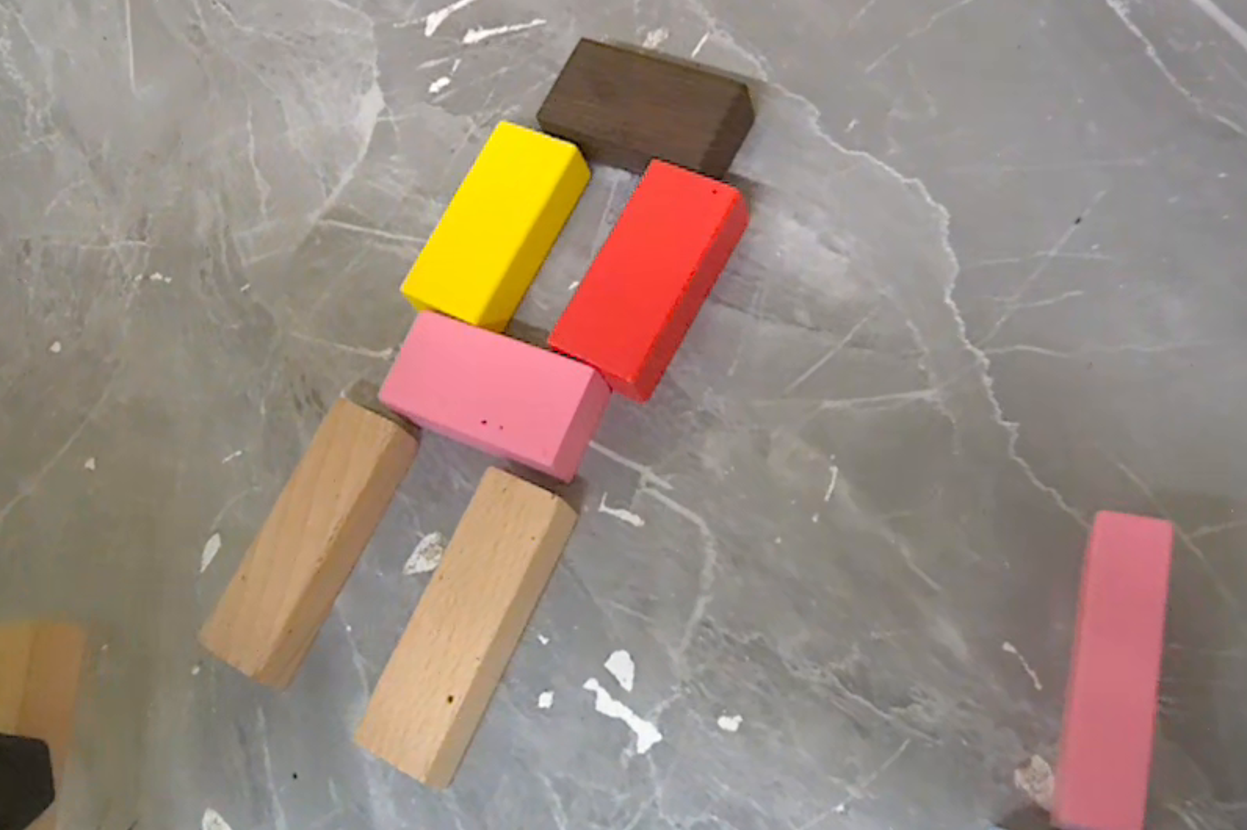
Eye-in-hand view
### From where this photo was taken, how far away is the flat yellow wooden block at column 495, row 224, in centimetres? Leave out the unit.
31.1

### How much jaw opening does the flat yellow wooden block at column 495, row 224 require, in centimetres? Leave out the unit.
3.4

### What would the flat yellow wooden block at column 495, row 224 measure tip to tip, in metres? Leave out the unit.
0.060

